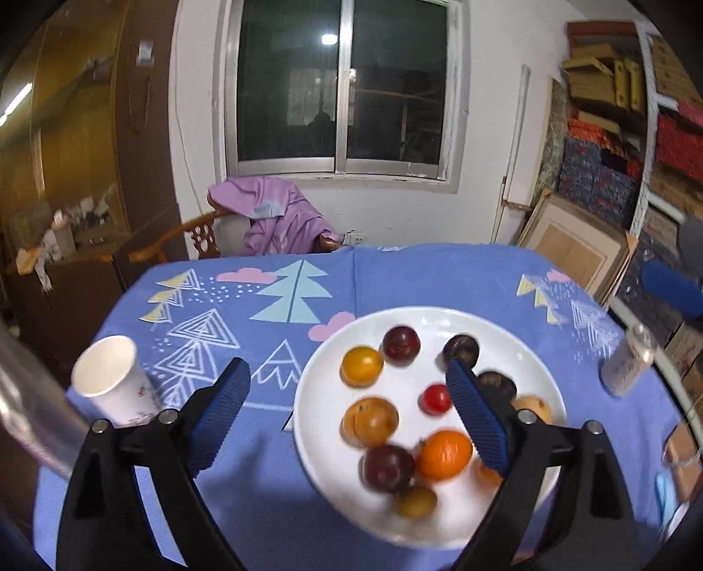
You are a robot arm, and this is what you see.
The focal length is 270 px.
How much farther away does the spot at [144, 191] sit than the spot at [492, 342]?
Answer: Close to 51.0 cm.
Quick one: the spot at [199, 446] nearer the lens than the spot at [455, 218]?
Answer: Yep
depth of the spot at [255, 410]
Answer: 22.6 cm or so.
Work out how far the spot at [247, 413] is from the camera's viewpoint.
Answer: 22.3 cm or so.
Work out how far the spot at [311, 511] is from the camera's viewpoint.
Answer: It's 15.3 cm away.
